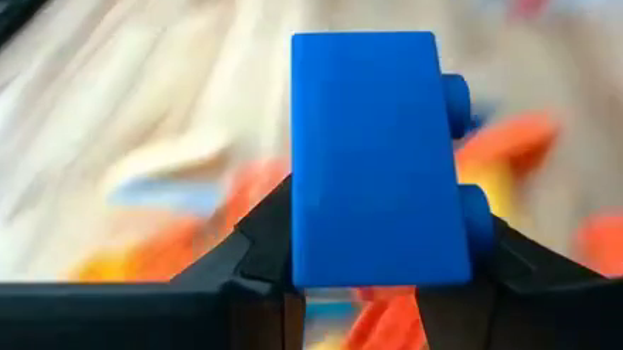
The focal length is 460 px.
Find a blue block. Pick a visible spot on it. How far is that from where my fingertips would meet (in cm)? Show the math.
Where the fingertips would meet: pixel (352, 193), depth: about 11.0 cm
Blue block: pixel (380, 228), depth: about 5.8 cm
Forward = object depth - fingertip depth = 5.8 - 11.0 = -5.2 cm
Right of the fingertips: about -0.1 cm
Down from the fingertips: about -0.4 cm
Distance = sqrt(forward^2 + right^2 + down^2) = sqrt((-5.2)^2 + (-0.1)^2 + (-0.4)^2) = 5.2 cm
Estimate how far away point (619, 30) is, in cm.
39.3
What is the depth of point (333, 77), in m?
0.07
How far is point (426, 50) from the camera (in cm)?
7.1
